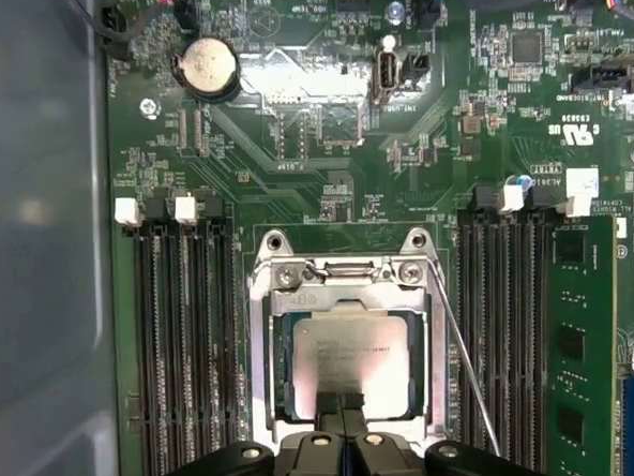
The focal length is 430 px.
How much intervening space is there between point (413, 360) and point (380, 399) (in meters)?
0.019

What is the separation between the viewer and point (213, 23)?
0.163 meters

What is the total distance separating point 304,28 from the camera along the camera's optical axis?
16.4 cm

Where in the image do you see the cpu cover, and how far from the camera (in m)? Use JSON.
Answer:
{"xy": [346, 298], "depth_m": 0.158}

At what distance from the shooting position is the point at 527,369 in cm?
16.3

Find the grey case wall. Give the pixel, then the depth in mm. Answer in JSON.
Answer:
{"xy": [30, 254], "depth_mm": 119}

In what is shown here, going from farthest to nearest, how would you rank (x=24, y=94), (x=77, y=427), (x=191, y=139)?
(x=191, y=139) > (x=77, y=427) > (x=24, y=94)

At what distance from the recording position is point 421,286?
160 millimetres

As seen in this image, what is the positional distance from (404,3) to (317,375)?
146 millimetres

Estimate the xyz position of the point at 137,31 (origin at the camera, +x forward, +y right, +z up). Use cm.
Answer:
(14.6, -6.2, 7.1)

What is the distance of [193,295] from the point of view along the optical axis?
161 mm

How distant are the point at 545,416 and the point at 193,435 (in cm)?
13.7

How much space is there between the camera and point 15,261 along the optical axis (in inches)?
4.43

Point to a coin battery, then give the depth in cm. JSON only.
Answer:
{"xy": [208, 69], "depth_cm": 15.7}

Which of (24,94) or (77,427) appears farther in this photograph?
(77,427)

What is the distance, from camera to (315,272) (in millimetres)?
159

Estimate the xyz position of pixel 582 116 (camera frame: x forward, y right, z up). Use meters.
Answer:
(0.167, 0.105, 0.048)

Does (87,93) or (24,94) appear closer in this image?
(24,94)

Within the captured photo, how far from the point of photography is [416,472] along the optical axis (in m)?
0.092

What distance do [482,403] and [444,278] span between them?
5.1 cm
